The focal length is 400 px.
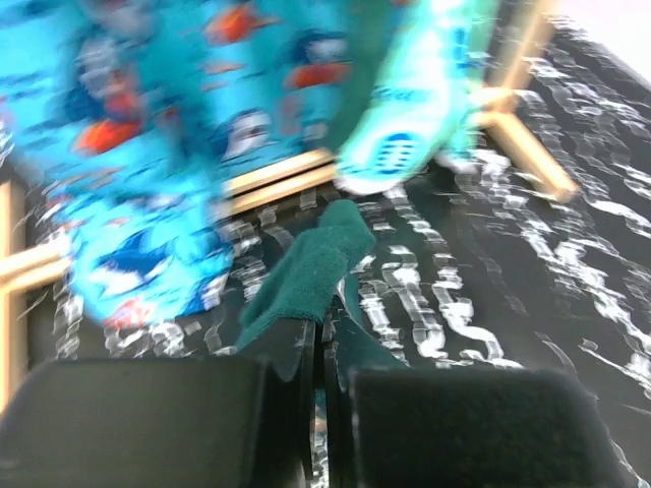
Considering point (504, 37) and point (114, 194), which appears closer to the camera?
point (114, 194)

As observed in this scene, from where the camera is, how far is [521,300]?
0.389 meters

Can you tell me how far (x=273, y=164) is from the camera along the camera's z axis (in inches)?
16.70

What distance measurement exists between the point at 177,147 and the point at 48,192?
0.854 ft

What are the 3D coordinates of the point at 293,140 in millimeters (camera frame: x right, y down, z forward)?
(-36, -114, 422)

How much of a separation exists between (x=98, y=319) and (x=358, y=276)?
0.271 meters

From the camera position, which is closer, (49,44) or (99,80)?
(49,44)

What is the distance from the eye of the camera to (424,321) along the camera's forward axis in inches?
15.13

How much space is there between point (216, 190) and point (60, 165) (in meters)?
0.135

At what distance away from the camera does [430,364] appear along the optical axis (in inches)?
14.34

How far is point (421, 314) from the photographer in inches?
15.27

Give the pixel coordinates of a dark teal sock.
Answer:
(310, 266)

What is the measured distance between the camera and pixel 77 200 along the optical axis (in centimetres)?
38.4

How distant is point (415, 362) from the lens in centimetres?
36.6

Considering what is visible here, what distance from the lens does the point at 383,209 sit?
44.9cm

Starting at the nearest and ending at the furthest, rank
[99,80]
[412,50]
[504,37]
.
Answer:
[99,80], [412,50], [504,37]

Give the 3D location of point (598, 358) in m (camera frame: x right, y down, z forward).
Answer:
(0.248, 0.101, 0.358)

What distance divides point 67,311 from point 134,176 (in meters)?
0.187
